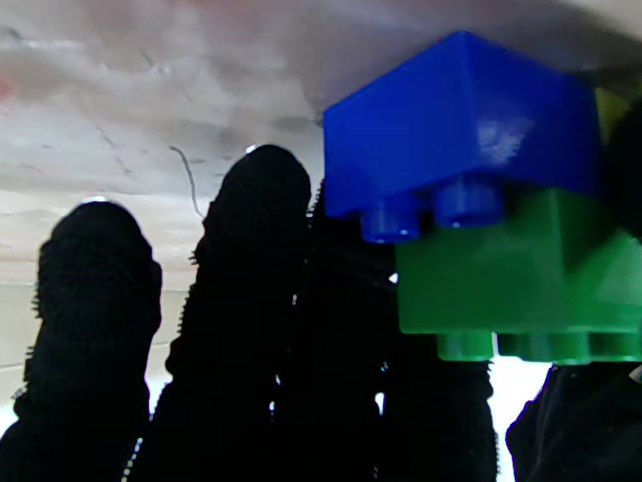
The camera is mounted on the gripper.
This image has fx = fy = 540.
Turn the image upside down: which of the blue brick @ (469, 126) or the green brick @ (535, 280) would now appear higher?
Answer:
the green brick
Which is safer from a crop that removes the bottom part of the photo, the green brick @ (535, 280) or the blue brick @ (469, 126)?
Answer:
the blue brick
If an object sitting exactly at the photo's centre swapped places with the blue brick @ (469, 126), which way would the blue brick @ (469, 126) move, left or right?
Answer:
left
